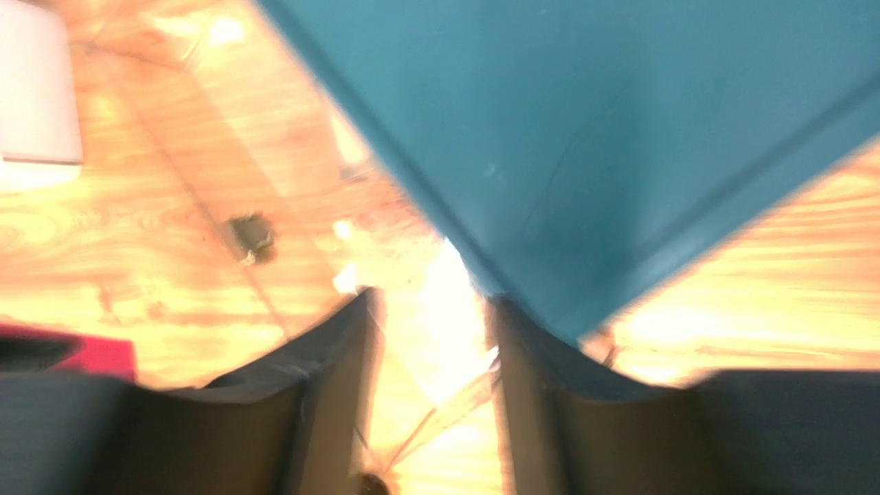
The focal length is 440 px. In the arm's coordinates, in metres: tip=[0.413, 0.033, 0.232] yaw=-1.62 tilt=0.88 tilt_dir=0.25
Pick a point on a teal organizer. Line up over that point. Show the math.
Teal organizer: pixel (591, 129)
Where the gripper would land: (473, 278)
Offset right in the picture ≈ 0.049 m
Offset up in the picture ≈ 0.061 m
Picture right, in the arm's axes = (cos(yaw), sin(yaw)) = (cos(-1.62), sin(-1.62)) = (-0.049, -0.999)
Picture up, in the arm's axes = (-sin(yaw), cos(yaw)) = (0.999, -0.049)
Move = offset right × picture right + offset up × picture up = 0.049 × (-0.049, -0.999) + 0.061 × (0.999, -0.049) = (0.059, -0.052) m
Target = tip + move = (0.413, 0.033) + (0.059, -0.052) = (0.472, -0.019) m
Length of the move = √(0.059² + (-0.052)²) = 0.079 m
Lined up before moving (within 0.02 m)? 0.079 ≥ 0.02, so no
